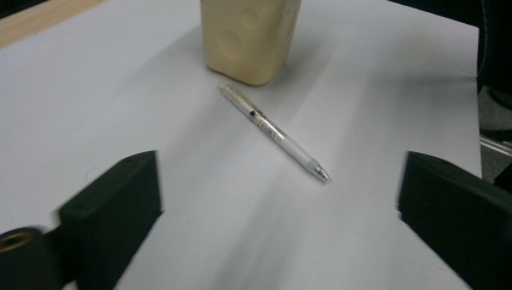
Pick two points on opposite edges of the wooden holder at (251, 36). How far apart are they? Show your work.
Physical size ≈ 9.1 cm
Edges: (203, 42), (290, 42)
Apparent size = 290 - 203 = 87 px
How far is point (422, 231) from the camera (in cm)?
7.9
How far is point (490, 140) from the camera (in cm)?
103.6
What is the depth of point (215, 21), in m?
0.241
